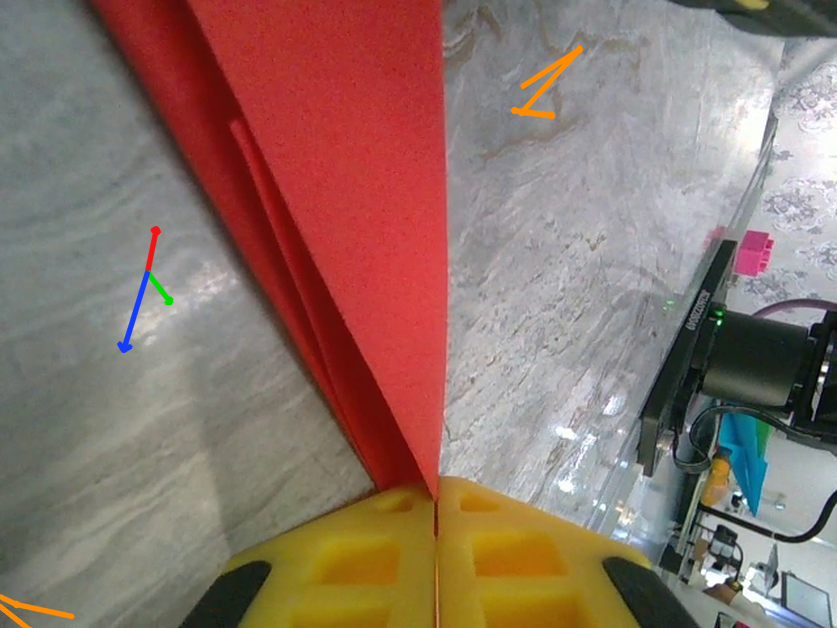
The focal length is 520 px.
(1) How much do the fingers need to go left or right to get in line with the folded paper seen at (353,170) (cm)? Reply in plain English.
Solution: About 1.0 cm left, I think.
